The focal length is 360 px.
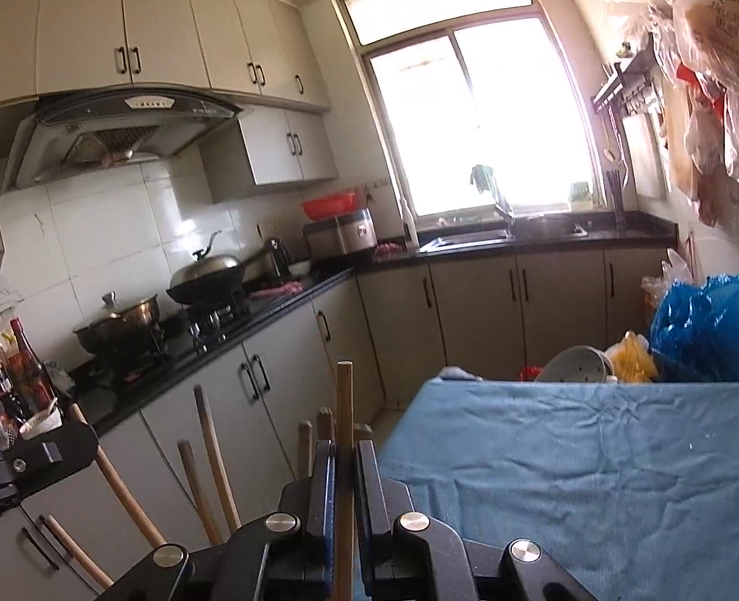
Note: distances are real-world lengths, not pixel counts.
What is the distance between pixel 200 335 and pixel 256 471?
1.552 ft

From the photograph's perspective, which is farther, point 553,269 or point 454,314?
point 454,314

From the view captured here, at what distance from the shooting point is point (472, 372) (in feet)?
5.130

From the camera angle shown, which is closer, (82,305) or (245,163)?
(82,305)

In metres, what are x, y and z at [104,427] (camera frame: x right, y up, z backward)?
(-0.587, -0.262, -0.603)

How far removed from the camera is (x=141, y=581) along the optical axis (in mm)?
42

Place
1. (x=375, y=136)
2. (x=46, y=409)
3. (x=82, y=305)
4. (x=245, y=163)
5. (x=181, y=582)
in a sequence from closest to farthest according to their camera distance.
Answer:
1. (x=181, y=582)
2. (x=46, y=409)
3. (x=82, y=305)
4. (x=245, y=163)
5. (x=375, y=136)

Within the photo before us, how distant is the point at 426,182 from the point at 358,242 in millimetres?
711

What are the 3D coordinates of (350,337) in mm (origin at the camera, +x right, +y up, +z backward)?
(-82, -161, -1568)

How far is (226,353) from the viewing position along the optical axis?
0.965 meters

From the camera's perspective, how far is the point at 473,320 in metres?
1.484

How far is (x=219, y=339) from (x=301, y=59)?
1738 mm

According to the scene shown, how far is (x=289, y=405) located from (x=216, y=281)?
0.503 meters

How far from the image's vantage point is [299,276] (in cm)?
169.2

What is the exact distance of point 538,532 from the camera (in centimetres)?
26.1

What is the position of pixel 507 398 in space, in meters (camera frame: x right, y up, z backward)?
(0.207, -0.138, -0.492)

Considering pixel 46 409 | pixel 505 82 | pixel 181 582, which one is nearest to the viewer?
pixel 181 582

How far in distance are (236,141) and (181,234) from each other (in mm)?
490

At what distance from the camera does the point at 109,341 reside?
818mm

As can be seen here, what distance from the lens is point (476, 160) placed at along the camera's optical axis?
186.3cm

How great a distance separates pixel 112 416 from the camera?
0.632 m

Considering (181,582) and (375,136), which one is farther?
(375,136)

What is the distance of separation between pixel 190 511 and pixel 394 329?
3.841 ft
